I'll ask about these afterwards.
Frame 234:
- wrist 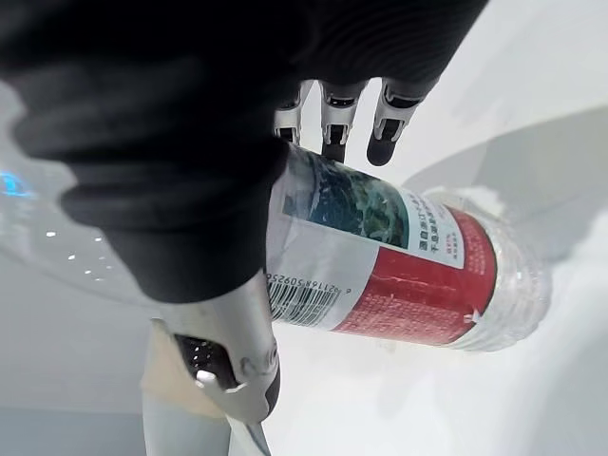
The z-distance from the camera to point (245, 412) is 7.8 cm.
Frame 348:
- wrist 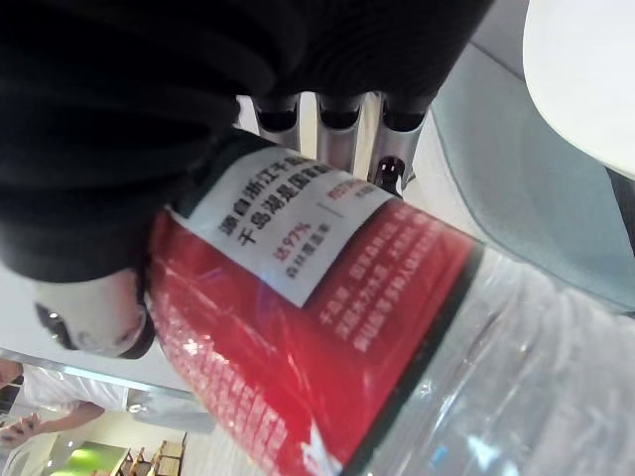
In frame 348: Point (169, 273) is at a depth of 7.1 cm.
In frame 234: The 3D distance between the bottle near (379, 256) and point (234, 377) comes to 5.4 cm.
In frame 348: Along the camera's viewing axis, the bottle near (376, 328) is 5.9 cm out.
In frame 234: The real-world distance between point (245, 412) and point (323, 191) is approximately 6.6 cm.
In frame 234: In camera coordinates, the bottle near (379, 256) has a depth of 9.0 cm.
